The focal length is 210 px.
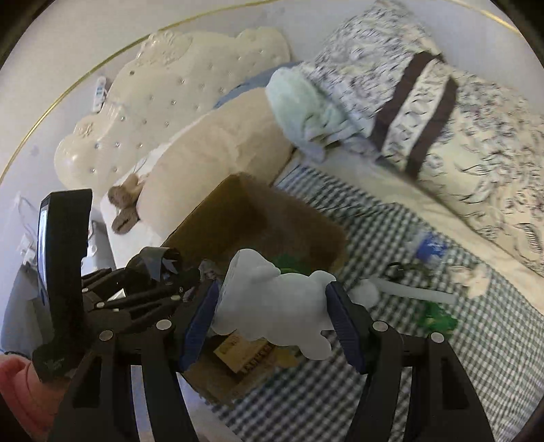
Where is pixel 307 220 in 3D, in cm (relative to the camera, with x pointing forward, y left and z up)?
(30.4, -5.2, 0.1)

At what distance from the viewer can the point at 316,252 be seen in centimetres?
35.7

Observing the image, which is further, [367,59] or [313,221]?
[367,59]

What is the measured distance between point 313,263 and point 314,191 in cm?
18.7

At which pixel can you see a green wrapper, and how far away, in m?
(435, 316), 0.245 m

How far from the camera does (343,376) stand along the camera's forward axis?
253mm

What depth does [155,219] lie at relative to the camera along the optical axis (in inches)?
19.11

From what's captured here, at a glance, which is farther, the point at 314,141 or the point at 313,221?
the point at 314,141

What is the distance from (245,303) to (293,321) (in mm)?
26

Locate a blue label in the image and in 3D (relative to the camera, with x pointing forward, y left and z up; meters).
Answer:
(428,245), at (0.293, -0.274, -0.041)

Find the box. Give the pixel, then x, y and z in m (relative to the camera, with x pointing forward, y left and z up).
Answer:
[252,218], at (0.446, 0.041, 0.005)

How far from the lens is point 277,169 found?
1.775ft

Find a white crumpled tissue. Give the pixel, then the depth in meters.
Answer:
(276, 307), 0.096 meters

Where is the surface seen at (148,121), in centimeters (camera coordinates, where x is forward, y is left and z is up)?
(83.3, 61.5, 50.3)

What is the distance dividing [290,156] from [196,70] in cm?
82.6

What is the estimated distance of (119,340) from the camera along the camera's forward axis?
0.186 feet

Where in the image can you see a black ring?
(396, 269)

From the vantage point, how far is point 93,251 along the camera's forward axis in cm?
74.0

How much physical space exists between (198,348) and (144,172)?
0.905 meters

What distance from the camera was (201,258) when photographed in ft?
1.221

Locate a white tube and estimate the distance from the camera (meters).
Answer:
[413,292], 0.291 meters

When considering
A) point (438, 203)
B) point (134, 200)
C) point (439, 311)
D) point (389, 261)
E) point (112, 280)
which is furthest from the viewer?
point (134, 200)

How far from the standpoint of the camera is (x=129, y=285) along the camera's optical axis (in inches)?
6.58
